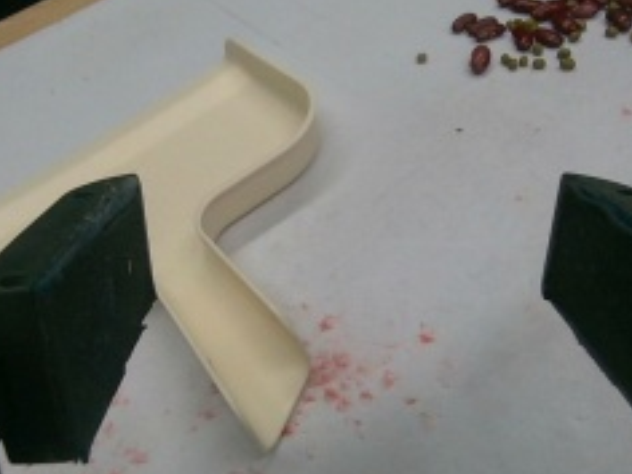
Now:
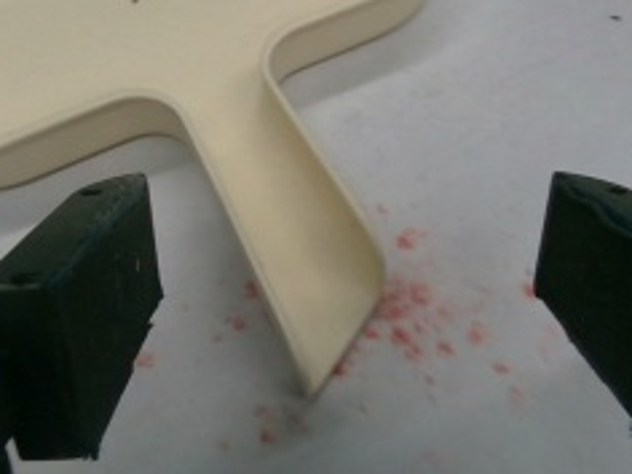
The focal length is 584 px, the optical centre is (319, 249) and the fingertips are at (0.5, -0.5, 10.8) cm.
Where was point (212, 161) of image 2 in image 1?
[171, 301]
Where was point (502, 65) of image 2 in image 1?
[380, 183]
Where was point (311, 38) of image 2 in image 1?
[232, 200]
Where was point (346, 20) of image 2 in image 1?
[256, 180]
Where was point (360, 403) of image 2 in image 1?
[307, 451]
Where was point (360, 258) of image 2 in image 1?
[291, 344]
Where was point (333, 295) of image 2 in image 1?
[275, 376]
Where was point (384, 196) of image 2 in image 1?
[305, 297]
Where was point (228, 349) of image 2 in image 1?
[203, 435]
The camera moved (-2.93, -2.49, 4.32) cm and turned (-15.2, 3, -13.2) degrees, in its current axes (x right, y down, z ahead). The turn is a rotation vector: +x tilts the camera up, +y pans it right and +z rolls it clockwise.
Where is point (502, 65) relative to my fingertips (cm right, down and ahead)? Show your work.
In image 1: (380, 183)
Lens distortion: small
With the camera's turn undone = (380, 183) rotated by (15.2, -3, 13.2) degrees = (385, 33)
Parallax in x = 385 - 502 = -117 px
Pixels from centre = 385 - 319 = 66 px
Depth = (focal length * move right - pixels from centre * move ahead) / parallax = (584 * (-2.93) - 66 * 4.32) / (-117) = (-1711.12 - 285.12) / (-117) = -1996.24 / (-117) = 17.1 cm
Right of the camera = (x - centre x) * depth / focal length = (502 - 319) * 17.1 / 584 = 5.4 cm
Down from the camera = (y - centre y) * depth / focal length = (65 - 249) * 17.1 / 584 = -5.4 cm
From the fingertips = (right, down, depth) - fingertips = (5.4, -5.4, 17.1) - (0.5, -0.5, 10.8) = (4.9, -4.9, 6.3) cm
Would the fingertips close on that exact spot? no
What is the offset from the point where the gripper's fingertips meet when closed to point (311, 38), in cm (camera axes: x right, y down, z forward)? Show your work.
In image 1: (232, 200)
Lens distortion: small
With the camera's turn undone = (232, 200) rotated by (15.2, -3, 13.2) degrees = (227, 12)
Parallax in x = 227 - 311 = -84 px
Pixels from centre = 227 - 319 = -92 px
Depth = (focal length * move right - pixels from centre * move ahead) / parallax = (584 * (-2.93) - (-92) * 4.32) / (-84) = (-1711.12 - (-397.44)) / (-84) = -1313.68 / (-84) = 15.6 cm
Right of the camera = (x - centre x) * depth / focal length = (311 - 319) * 15.6 / 584 = -0.2 cm
Down from the camera = (y - centre y) * depth / focal length = (38 - 249) * 15.6 / 584 = -5.6 cm
From the fingertips = (right, down, depth) - fingertips = (-0.2, -5.6, 15.6) - (0.5, -0.5, 10.8) = (-0.7, -5.1, 4.8) cm
Would the fingertips close on that exact spot? no
